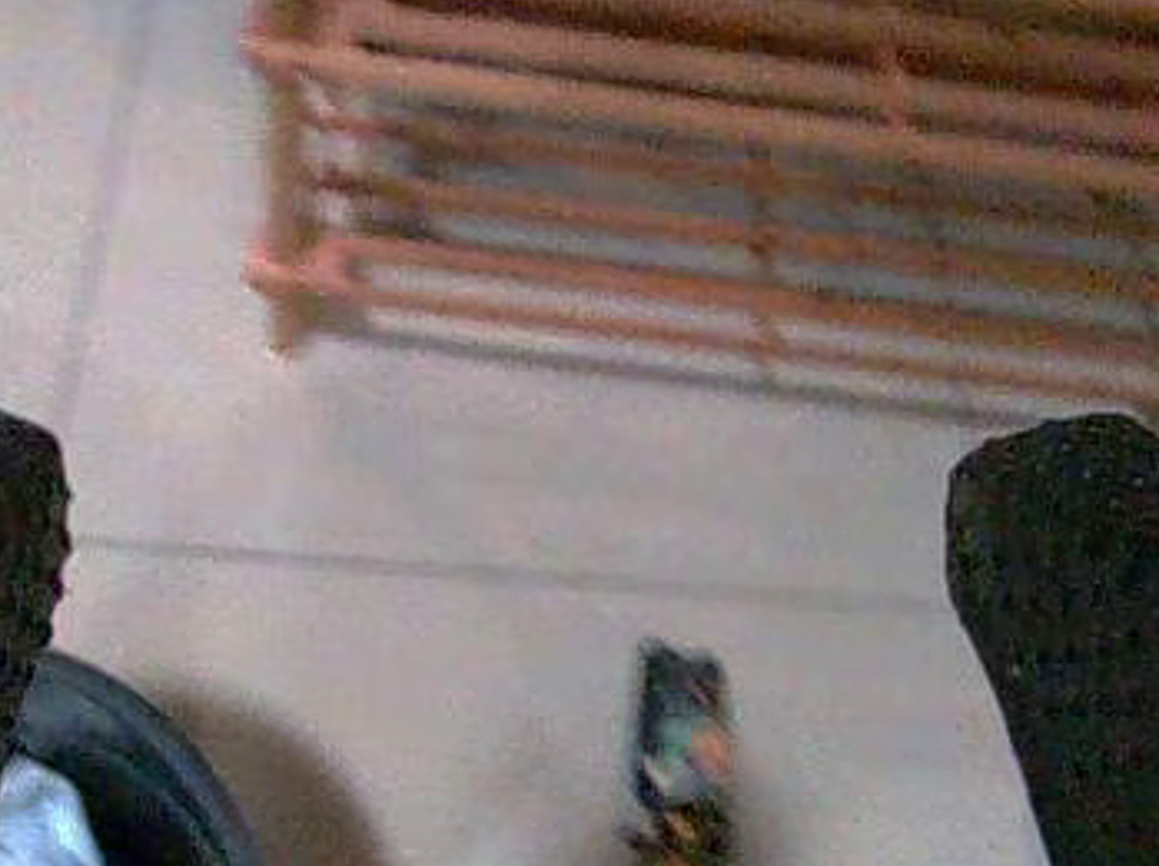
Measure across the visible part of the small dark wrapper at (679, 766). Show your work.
Real size ≈ 4.9 cm
Edge pixels: (632, 766), (732, 766)
Size in the image = 732 - 632 = 100 px
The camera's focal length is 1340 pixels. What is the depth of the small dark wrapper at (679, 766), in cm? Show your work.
Depth = focal length · real size / size in the image = 1340 · 4.9 / 100 = 65.7 cm
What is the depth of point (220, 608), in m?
0.716
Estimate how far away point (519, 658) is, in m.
0.712
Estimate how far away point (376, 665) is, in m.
0.704
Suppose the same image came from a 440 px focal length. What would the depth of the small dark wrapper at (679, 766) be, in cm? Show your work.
Depth = focal length · real size / size in the image = 440 · 4.9 / 100 = 21.6 cm
